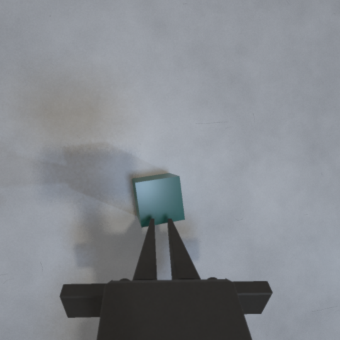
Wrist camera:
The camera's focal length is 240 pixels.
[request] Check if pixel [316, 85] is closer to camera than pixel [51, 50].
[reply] No
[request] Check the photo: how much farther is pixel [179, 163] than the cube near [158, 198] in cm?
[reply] Approximately 3.1 cm.
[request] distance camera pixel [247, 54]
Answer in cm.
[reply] 18.2 cm, roughly.
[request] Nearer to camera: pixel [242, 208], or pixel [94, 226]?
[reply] Closer: pixel [94, 226]
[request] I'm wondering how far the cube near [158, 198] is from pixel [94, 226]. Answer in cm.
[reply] Roughly 5.5 cm in a straight line.
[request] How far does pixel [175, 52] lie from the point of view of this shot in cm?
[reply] Depth: 17.0 cm.
